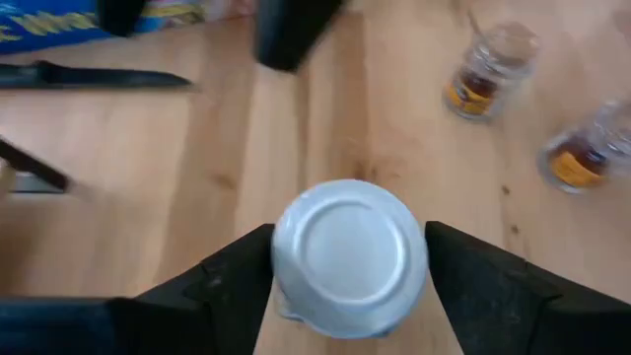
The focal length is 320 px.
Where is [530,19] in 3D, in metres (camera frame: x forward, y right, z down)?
(0.284, 0.192, -0.145)

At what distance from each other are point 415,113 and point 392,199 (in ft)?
0.532

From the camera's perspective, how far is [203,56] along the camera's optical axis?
0.258m

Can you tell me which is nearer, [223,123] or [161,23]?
[223,123]

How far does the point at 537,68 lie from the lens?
0.262 metres

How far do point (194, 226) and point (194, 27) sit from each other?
0.175 meters

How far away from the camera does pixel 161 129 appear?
0.756 feet

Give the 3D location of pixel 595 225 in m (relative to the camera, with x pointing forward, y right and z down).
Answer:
(0.209, 0.185, 0.030)

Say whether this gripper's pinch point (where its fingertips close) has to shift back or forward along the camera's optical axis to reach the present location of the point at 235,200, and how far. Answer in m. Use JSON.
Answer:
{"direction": "forward", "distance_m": 0.101}

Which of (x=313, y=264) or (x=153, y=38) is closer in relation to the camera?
(x=313, y=264)

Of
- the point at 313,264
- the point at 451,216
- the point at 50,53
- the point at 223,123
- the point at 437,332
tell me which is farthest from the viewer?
the point at 50,53

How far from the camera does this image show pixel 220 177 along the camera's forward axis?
0.712 feet

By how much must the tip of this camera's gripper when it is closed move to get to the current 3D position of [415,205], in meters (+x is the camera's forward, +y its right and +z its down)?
(0.103, 0.055, -0.002)

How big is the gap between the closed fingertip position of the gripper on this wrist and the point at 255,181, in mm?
120

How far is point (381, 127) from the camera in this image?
236 millimetres

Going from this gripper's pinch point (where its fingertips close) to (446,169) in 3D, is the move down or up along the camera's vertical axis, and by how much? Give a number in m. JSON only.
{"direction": "up", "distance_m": 0.027}

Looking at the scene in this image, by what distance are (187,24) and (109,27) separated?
0.202 m

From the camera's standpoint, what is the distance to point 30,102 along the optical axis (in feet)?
0.776

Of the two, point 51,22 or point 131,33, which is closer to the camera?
point 131,33

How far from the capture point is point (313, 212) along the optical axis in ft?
0.303

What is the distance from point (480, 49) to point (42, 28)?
31.8 centimetres

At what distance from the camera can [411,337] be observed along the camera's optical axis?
0.181m

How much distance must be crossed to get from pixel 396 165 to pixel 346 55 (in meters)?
0.104

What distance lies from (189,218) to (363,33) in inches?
8.08

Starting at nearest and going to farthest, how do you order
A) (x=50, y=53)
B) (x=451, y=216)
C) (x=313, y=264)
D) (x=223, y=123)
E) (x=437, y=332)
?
1. (x=313, y=264)
2. (x=437, y=332)
3. (x=451, y=216)
4. (x=223, y=123)
5. (x=50, y=53)

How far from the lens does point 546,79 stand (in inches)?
10.14

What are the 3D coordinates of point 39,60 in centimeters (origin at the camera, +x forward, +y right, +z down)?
(24.0, -21.1, -9.1)
